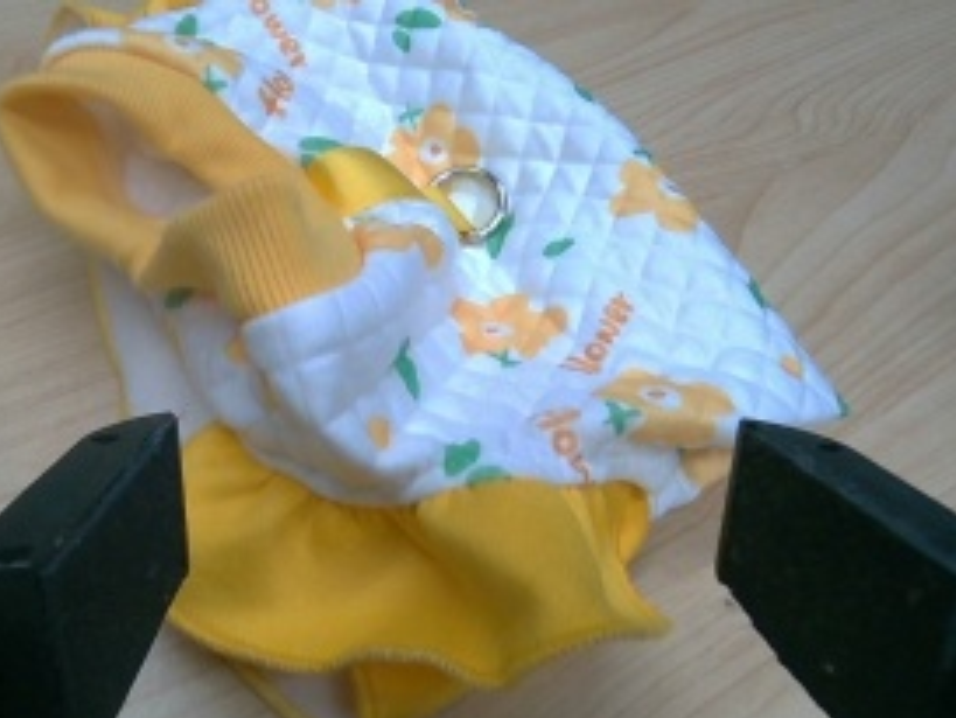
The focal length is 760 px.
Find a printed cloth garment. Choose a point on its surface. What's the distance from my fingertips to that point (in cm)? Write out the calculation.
Where the fingertips would meet: pixel (446, 471), depth ~ 11.4 cm
Printed cloth garment: pixel (446, 323), depth ~ 17.8 cm
Ahead = object depth - fingertip depth = 17.8 - 11.4 = 6.4 cm
Right of the fingertips ~ 0.5 cm
Down from the fingertips ~ -3.0 cm
Total distance = sqrt(ahead**2 + right**2 + down**2) = sqrt(6.4**2 + 0.5**2 + (-3.0)**2) = 7.1 cm
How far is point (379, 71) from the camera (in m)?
0.229
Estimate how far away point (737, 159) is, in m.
0.266
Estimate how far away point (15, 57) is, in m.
0.253
